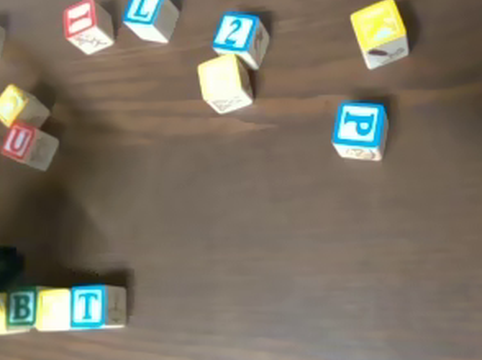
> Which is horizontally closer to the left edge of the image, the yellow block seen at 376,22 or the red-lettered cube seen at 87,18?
the red-lettered cube
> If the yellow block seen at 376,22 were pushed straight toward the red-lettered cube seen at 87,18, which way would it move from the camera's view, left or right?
left
